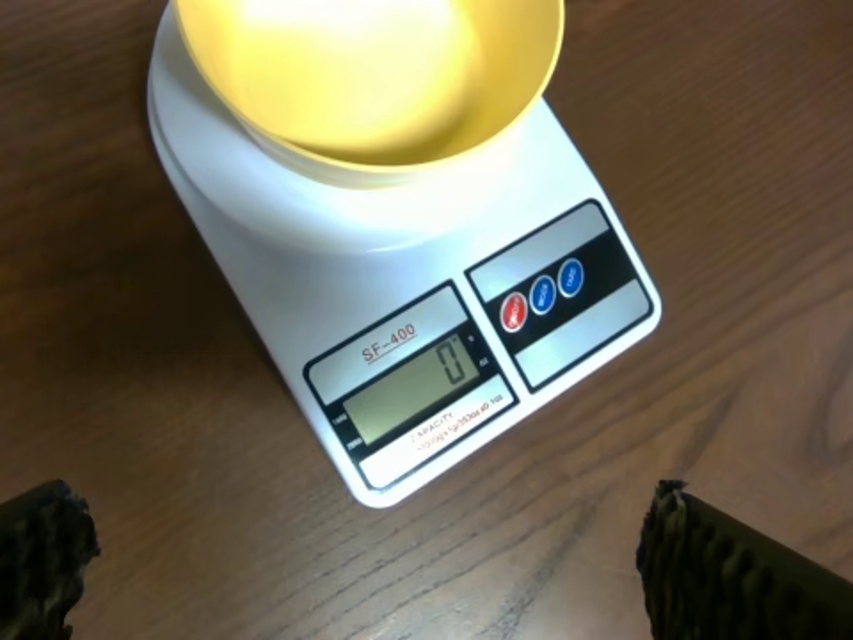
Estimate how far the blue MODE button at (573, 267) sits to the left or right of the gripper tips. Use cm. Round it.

Maybe 8 centimeters to the right.

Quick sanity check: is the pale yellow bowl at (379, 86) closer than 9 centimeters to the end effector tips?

no

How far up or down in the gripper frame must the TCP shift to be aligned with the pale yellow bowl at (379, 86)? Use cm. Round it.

You'd move 6 centimeters up.

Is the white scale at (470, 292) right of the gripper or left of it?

Right for the white scale at (470, 292).

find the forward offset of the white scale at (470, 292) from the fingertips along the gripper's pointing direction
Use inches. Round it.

The white scale at (470, 292) is 5 inches ahead.

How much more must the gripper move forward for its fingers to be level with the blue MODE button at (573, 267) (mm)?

Estimated 150 millimeters.

